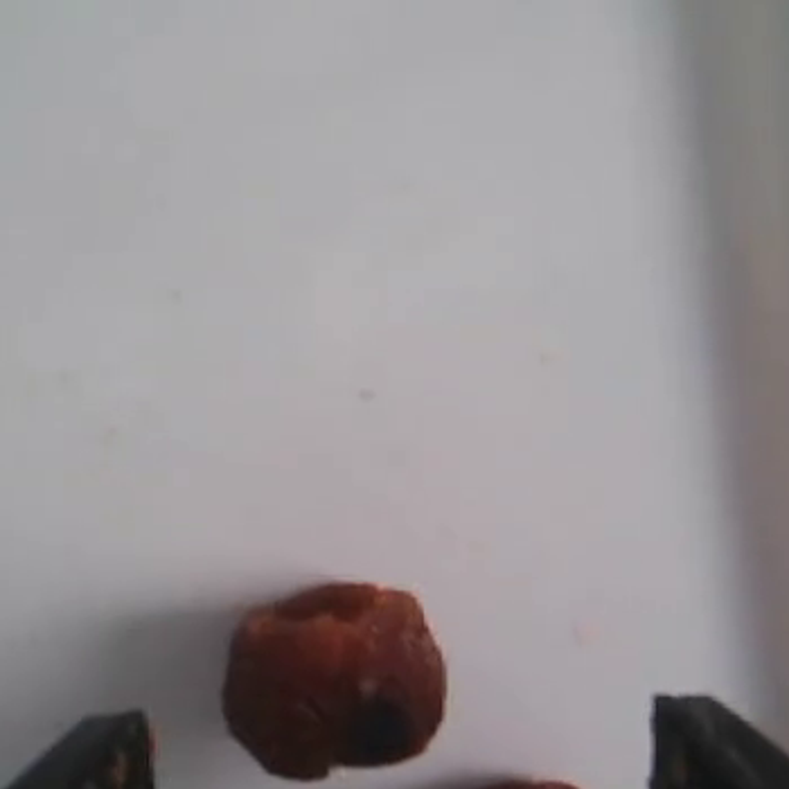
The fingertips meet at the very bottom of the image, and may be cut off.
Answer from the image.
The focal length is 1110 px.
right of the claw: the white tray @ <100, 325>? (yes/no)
No.
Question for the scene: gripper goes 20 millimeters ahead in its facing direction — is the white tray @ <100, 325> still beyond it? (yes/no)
Yes.
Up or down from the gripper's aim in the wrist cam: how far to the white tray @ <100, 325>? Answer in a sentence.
From the hand camera's perspective, the white tray @ <100, 325> is offset from the gripper centerline by 43 millimeters up.
